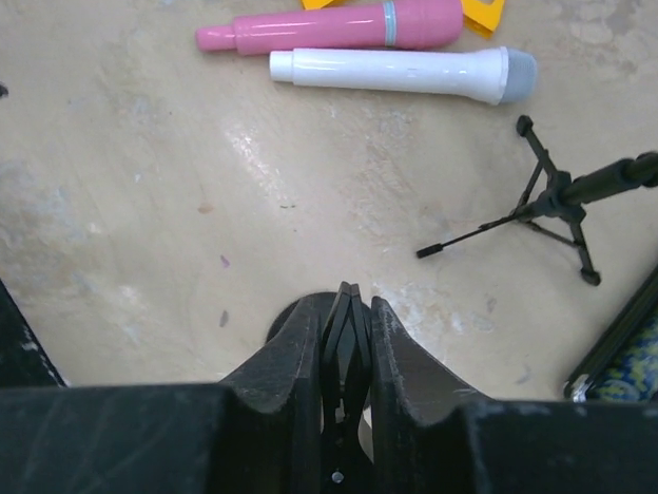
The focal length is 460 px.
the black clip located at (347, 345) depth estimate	116 mm
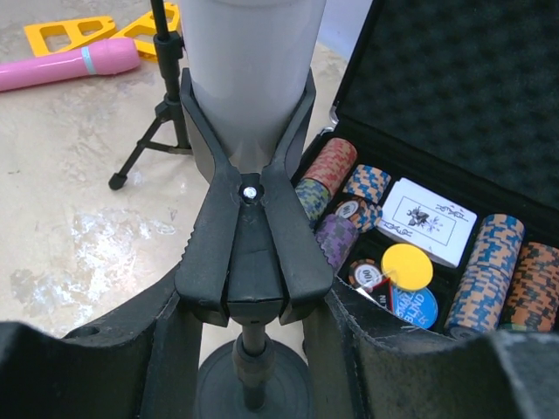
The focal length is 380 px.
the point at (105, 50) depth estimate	493 mm
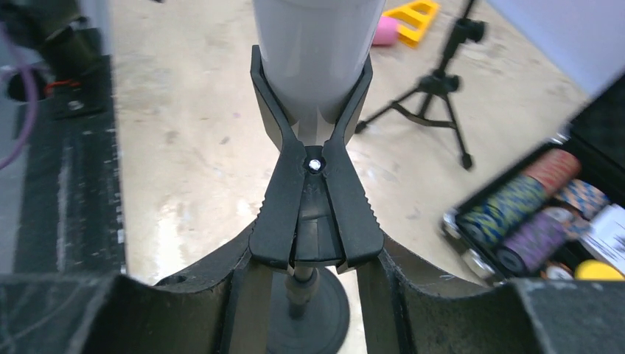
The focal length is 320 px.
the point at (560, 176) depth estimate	376 mm
